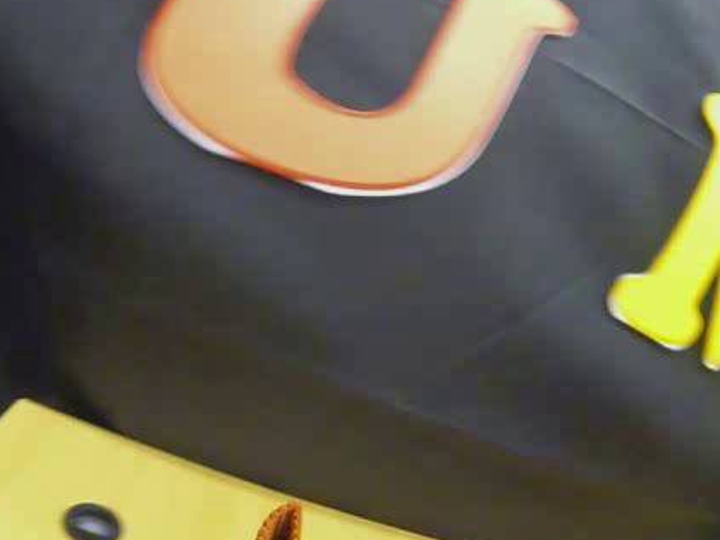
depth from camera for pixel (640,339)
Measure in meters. 0.461m
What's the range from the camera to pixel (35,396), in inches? 18.6in
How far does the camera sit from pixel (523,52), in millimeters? 402mm
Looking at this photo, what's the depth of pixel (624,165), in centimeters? 42.8cm
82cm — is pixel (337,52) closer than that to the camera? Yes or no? yes
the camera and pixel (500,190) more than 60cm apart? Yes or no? no
